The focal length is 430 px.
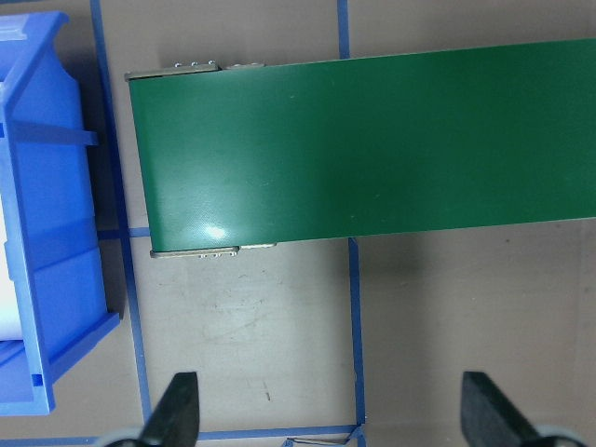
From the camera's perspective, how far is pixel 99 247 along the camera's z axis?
1.488ft

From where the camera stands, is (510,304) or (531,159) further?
(510,304)

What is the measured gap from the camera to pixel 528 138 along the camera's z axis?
0.37 meters

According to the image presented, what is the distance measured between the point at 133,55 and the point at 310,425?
435 millimetres

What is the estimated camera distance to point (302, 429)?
1.599 feet

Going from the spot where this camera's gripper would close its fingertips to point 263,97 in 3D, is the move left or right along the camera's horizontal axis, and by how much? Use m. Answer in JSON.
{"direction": "left", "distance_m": 0.044}

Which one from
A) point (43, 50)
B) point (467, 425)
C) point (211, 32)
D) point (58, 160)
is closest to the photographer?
point (467, 425)

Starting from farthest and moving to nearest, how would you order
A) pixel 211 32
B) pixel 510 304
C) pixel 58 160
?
pixel 510 304 > pixel 211 32 > pixel 58 160

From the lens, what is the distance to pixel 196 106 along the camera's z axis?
0.37 meters

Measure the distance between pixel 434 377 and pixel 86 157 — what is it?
43.3 centimetres

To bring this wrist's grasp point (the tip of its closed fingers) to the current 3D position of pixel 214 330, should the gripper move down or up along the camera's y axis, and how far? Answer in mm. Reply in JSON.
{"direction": "down", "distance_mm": 57}

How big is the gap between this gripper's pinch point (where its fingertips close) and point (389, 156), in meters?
0.25

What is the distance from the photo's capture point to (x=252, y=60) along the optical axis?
42.6cm

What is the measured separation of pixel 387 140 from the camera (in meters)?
0.37

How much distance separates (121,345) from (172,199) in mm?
201

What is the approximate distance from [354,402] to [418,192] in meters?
0.25

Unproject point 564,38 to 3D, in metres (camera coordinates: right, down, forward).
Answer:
(0.257, -0.182, 0.418)

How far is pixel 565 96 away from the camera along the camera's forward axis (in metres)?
0.36

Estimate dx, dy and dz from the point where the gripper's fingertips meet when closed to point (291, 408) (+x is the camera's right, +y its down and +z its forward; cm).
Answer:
(-2.2, 14.8, 32.3)

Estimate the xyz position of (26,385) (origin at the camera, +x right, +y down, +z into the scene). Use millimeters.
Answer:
(-228, 133, 358)

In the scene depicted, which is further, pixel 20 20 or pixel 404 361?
pixel 404 361

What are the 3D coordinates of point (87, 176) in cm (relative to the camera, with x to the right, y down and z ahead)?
(-21.4, -4.9, 43.3)

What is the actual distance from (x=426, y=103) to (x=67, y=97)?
326mm

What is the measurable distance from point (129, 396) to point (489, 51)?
50.0 centimetres

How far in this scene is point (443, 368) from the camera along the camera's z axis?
47.3 centimetres

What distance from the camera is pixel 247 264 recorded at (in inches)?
18.06
